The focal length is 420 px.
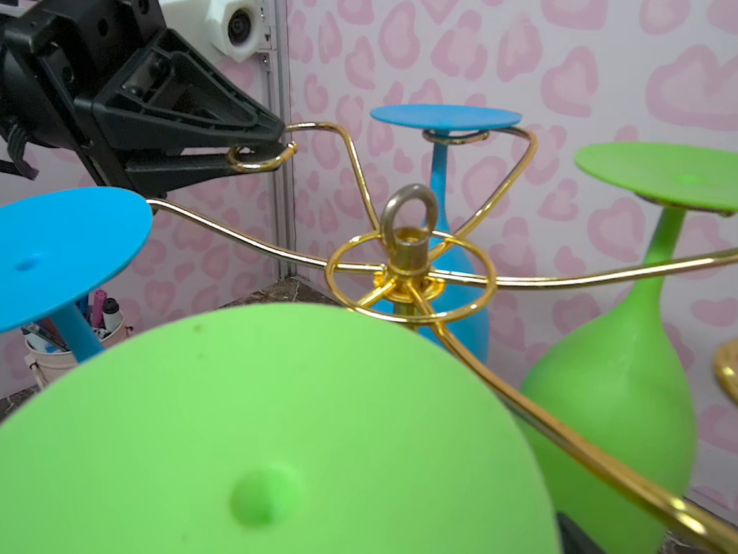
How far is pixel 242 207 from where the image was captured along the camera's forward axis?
0.784 meters

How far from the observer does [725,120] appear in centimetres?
38.6

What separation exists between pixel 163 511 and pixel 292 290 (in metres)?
0.743

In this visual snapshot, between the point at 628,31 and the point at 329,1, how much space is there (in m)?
0.409

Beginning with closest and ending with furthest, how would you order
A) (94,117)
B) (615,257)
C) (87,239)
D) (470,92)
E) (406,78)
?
(87,239) → (94,117) → (615,257) → (470,92) → (406,78)

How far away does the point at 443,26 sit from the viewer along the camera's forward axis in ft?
1.756

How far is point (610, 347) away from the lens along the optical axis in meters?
0.192

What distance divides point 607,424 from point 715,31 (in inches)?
14.84

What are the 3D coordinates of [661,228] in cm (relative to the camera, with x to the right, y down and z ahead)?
(12.2, -1.9, 17.8)

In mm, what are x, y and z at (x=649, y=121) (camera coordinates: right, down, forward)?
(275, -142, 423)

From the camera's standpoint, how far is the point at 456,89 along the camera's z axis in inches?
21.47

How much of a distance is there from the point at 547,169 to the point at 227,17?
1.239 ft

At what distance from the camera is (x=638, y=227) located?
0.450 m

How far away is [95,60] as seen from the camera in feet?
0.635

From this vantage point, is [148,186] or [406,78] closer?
[148,186]

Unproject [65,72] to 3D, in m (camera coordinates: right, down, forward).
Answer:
(-0.136, -0.085, 0.191)

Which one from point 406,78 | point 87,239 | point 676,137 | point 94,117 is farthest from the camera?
point 406,78

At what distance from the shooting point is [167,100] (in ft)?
0.707

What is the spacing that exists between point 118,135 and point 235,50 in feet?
0.369

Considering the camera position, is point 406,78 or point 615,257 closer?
point 615,257

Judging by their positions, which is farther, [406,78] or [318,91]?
[318,91]

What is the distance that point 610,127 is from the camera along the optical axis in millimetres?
446
